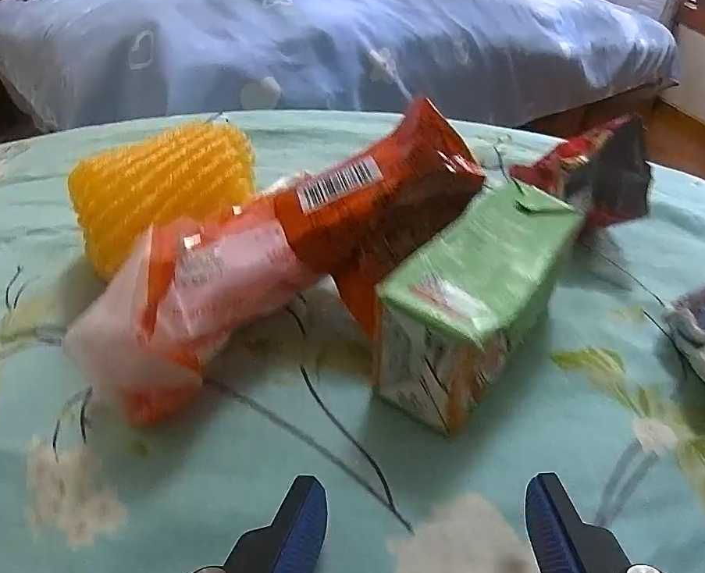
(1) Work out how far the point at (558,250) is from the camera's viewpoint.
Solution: 16.7 centimeters
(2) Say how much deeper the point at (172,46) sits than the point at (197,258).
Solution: 23.6 centimeters
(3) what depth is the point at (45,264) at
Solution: 22.7 centimeters
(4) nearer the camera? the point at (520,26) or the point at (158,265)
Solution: the point at (158,265)
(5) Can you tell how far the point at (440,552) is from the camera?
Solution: 13.2 centimeters
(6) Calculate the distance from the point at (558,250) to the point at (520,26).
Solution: 66.5 centimeters
